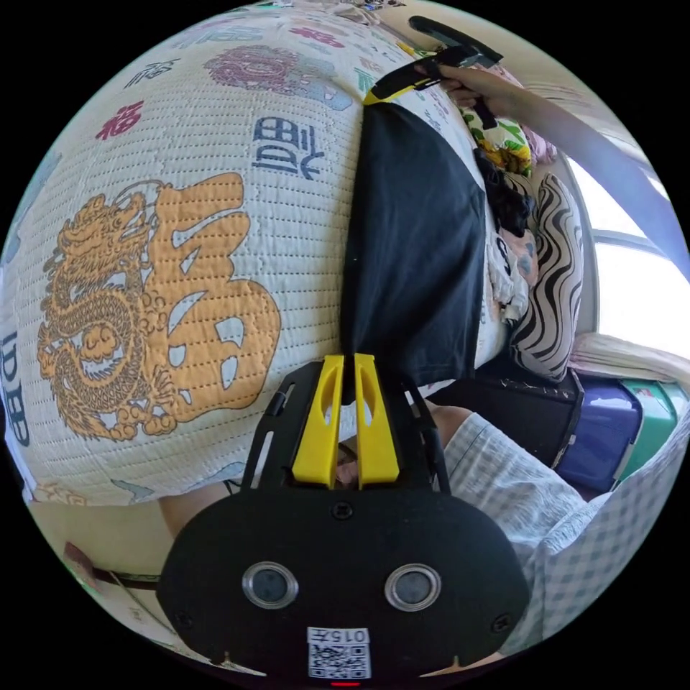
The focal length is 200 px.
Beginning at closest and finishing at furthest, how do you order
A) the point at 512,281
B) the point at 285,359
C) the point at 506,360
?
the point at 285,359
the point at 512,281
the point at 506,360

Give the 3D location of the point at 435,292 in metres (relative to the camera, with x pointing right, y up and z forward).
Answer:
(0.123, 0.083, 0.256)

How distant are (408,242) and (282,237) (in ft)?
0.484

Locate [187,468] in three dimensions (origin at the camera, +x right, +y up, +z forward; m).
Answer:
(-0.122, -0.089, 0.109)

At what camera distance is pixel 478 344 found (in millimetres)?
408

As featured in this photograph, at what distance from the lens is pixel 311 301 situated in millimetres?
164

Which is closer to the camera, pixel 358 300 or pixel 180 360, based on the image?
pixel 180 360

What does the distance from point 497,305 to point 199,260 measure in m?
0.733

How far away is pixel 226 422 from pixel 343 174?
0.809 feet

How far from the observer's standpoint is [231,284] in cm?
12.4

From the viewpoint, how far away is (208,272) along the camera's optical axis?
11.2 cm

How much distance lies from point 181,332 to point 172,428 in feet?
0.215

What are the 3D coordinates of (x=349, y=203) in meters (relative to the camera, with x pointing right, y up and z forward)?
(0.002, 0.147, 0.167)

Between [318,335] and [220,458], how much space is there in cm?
13.1

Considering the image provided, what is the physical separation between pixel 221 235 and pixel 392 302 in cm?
17.6

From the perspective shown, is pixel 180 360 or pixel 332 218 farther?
pixel 332 218

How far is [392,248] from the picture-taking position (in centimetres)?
19.6

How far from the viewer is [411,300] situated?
0.232 metres

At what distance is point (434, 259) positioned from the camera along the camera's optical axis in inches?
9.61

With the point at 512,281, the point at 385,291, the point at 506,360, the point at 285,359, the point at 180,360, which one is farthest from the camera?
the point at 506,360

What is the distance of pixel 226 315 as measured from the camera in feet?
0.411

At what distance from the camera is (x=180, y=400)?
0.105 metres

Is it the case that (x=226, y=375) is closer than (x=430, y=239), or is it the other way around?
(x=226, y=375)
